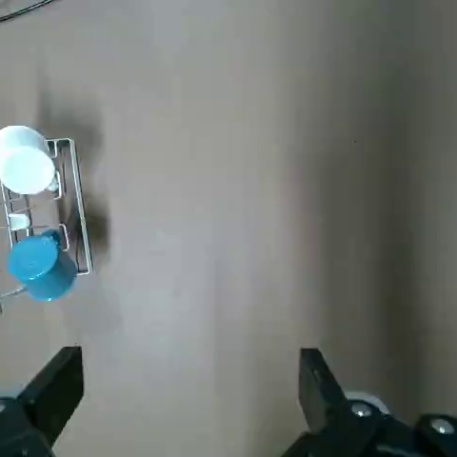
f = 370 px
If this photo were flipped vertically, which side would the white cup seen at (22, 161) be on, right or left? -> Left.
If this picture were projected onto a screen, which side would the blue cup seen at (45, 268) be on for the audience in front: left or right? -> Left.
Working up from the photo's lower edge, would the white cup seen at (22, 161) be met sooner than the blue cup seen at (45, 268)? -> No.
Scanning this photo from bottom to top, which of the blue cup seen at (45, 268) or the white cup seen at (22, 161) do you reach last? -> The white cup.
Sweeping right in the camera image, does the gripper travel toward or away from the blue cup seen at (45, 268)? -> Away from.
